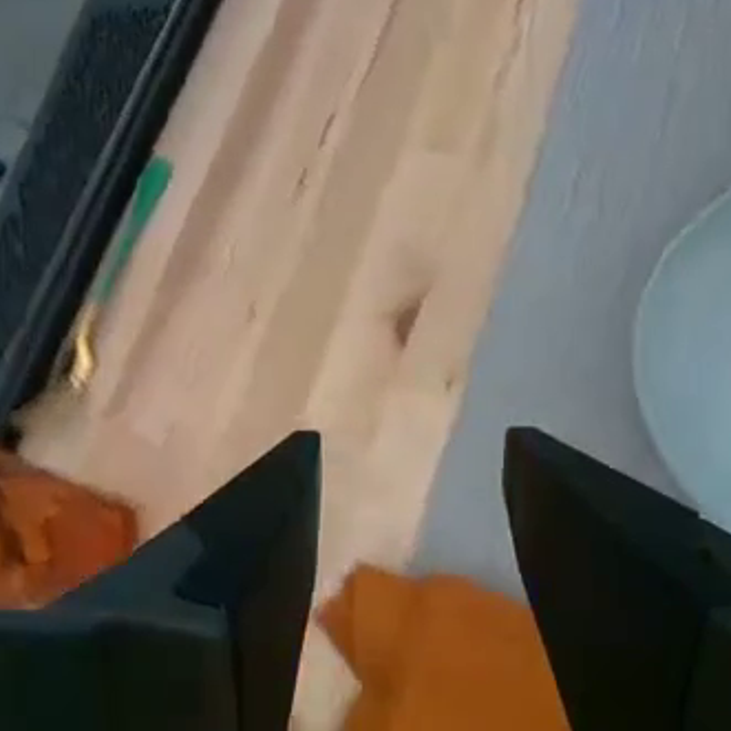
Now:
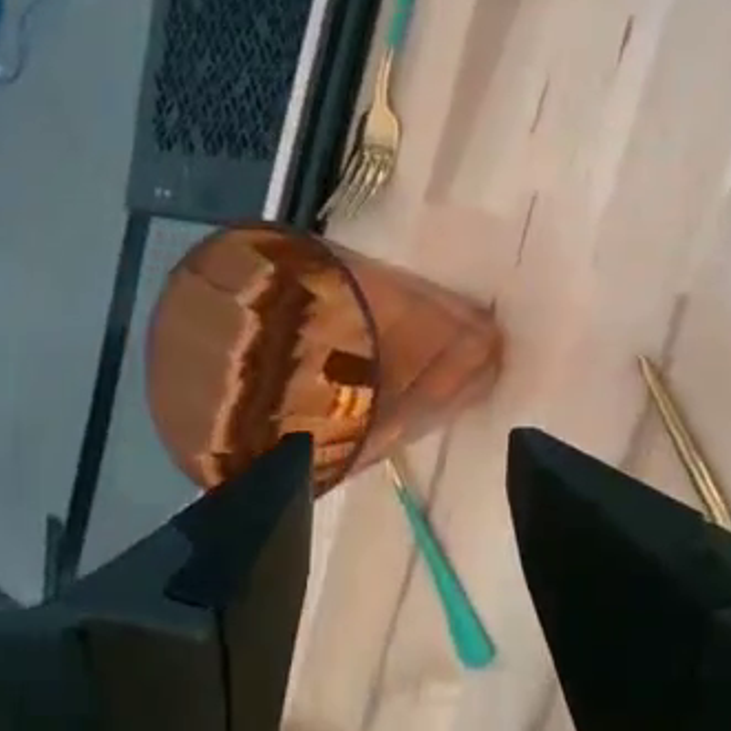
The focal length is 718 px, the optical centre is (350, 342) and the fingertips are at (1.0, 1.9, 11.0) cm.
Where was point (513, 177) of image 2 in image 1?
[163, 411]
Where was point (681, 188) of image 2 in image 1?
[272, 428]
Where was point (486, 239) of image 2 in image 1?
[139, 460]
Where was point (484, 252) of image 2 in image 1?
[135, 470]
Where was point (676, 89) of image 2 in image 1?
[276, 356]
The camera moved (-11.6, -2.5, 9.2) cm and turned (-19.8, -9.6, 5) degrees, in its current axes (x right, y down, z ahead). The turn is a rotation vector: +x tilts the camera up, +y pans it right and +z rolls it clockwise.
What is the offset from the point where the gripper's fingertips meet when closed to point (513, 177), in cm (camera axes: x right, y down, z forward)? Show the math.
Same point in image 1: (163, 411)
Lens distortion: small
With the camera's turn undone = (163, 411) rotated by (19.8, 9.6, -5) degrees = (281, 171)
Shift in x = 281 - 513 = -232 px
Pixels from centre = 281 - 350 = -69 px
Depth = (focal length * move right - pixels from centre * move ahead) / shift = (718 * (-11.6) - (-69) * 9.2) / (-232) = (-8328.8 - (-634.8)) / (-232) = -7694 / (-232) = 33.2 cm
Right of the camera = (x - centre x) * depth / focal length = (513 - 350) * 33.2 / 718 = 7.5 cm
Down from the camera = (y - centre y) * depth / focal length = (177 - 342) * 33.2 / 718 = -7.6 cm
From the fingertips = (right, down, depth) - fingertips = (7.5, -7.6, 33.2) - (1.0, 1.9, 11.0) = (6.5, -9.5, 22.2) cm
Between the fingers? no
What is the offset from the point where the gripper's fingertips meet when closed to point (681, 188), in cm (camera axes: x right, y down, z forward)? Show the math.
Same point in image 1: (272, 428)
Lens distortion: small
With the camera's turn undone = (272, 428) rotated by (19.8, 9.6, -5) degrees = (390, 178)
Shift in x = 390 - 681 = -291 px
Pixels from centre = 390 - 350 = 40 px
Depth = (focal length * move right - pixels from centre * move ahead) / shift = (718 * (-11.6) - 40 * 9.2) / (-291) = (-8328.8 - 368) / (-291) = -8696.8 / (-291) = 29.9 cm
Right of the camera = (x - centre x) * depth / focal length = (681 - 350) * 29.9 / 718 = 13.8 cm
Down from the camera = (y - centre y) * depth / focal length = (188 - 342) * 29.9 / 718 = -6.4 cm
From the fingertips = (right, down, depth) - fingertips = (13.8, -6.4, 29.9) - (1.0, 1.9, 11.0) = (12.8, -8.3, 18.9) cm
Between the fingers? no
